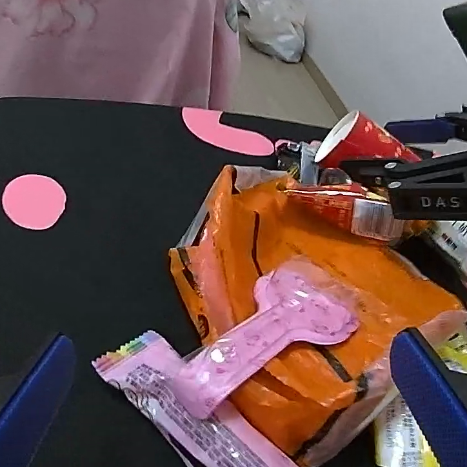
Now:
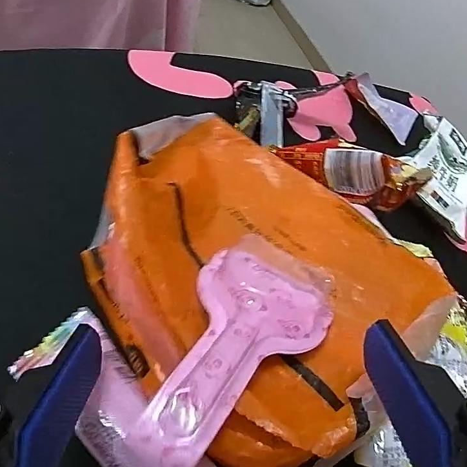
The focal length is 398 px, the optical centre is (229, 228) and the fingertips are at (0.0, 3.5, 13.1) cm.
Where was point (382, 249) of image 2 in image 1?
[410, 281]
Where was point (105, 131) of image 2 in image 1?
[166, 180]
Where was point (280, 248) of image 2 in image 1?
[325, 273]
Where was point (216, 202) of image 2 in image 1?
[280, 237]
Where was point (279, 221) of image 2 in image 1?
[328, 255]
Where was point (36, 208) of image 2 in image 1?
[108, 240]
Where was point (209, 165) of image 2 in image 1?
[279, 209]
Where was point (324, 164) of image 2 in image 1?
[353, 213]
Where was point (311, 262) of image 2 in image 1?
[348, 285]
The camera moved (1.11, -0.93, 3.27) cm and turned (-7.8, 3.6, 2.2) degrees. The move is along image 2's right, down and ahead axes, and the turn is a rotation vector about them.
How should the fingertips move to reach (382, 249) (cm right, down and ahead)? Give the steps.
In image 1: (410, 281)
Lens distortion: too large to triangulate
Depth by eye: about 14.4 cm
Right of the camera: about 5.8 cm
Down from the camera: about 0.8 cm
Offset = (right, down, depth) - fingertips = (5.8, 0.8, 14.4) - (0.0, 3.5, 13.1) = (5.8, -2.7, 1.3) cm
Between the fingers? no
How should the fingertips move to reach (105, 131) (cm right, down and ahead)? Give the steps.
In image 1: (166, 180)
Lens distortion: too large to triangulate
Depth by eye: about 21.0 cm
Right of the camera: about -6.9 cm
Down from the camera: about -5.4 cm
Offset = (right, down, depth) - fingertips = (-6.9, -5.4, 21.0) - (0.0, 3.5, 13.1) = (-6.9, -8.9, 7.9) cm
Between the fingers? no
